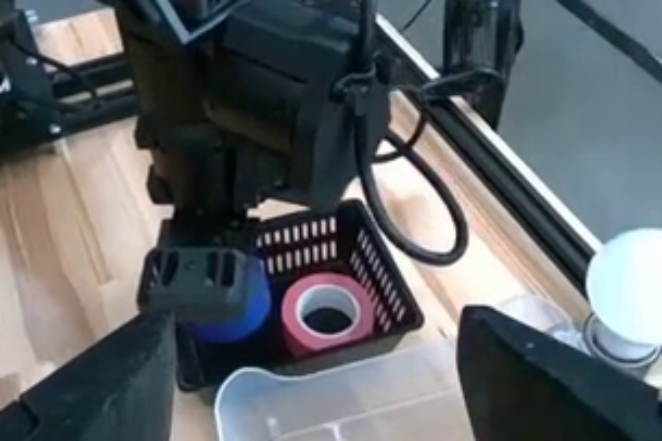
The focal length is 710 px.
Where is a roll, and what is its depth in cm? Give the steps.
Position in the image: (326, 307)
Opposite edges: (282, 323), (370, 297)
Apparent span = √((370 - 282)² + (323 - 297)²) = 92 px
Real span ≈ 6.2 cm
Depth = focal length · real span / apparent span = 710 · 6.2 / 92 = 47.8 cm
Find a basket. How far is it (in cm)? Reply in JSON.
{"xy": [313, 244], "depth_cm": 51.2}
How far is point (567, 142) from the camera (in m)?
1.806
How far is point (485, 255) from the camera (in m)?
0.532
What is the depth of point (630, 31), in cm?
210.2
